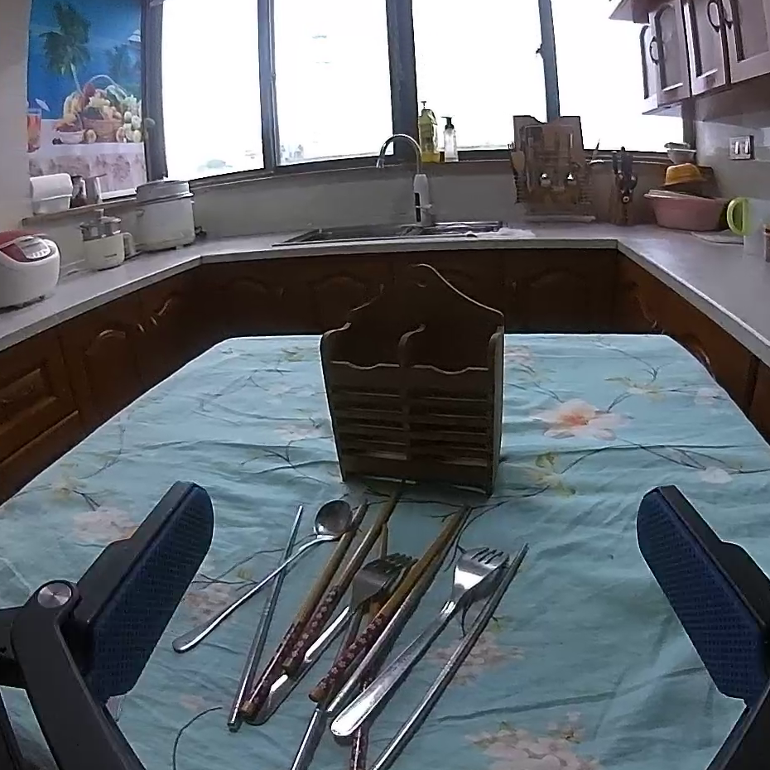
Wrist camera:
The breadth of the wooden utensil holder at (x=413, y=370) is about 15 centimeters.
The 3D distance between the thin metal utensil at (x=474, y=572) and the chopstick at (x=459, y=654) comes to 7 centimeters.
The depth of the chopstick at (x=459, y=654) is 26 centimeters.
The 3D distance between the wooden utensil holder at (x=413, y=370) and the spoon at (x=335, y=516) comes to 14 centimeters.
